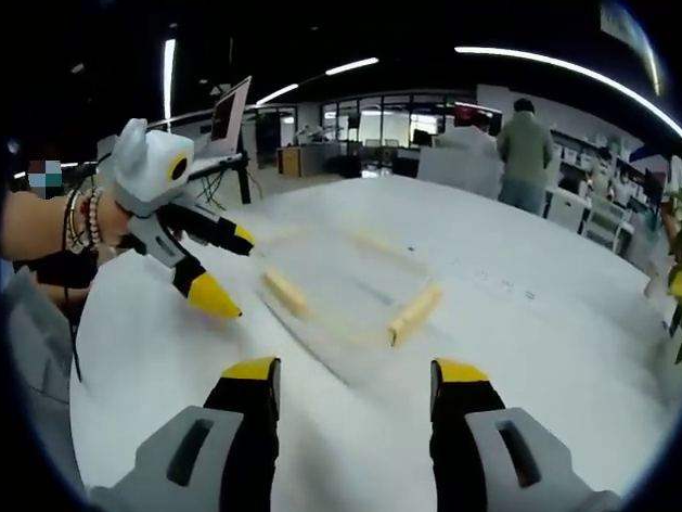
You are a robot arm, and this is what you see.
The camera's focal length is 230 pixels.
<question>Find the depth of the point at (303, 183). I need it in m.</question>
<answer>4.311 metres.</answer>
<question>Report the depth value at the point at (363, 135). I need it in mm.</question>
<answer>Roughly 5317 millimetres.</answer>
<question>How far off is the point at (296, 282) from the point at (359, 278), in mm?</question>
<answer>My estimate is 83 millimetres.</answer>
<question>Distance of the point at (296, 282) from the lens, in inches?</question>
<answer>The point at (296, 282) sits about 11.7 inches away.</answer>
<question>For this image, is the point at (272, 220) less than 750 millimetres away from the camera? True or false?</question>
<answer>true</answer>
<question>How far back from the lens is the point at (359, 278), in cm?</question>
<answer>30.1 centimetres, roughly.</answer>
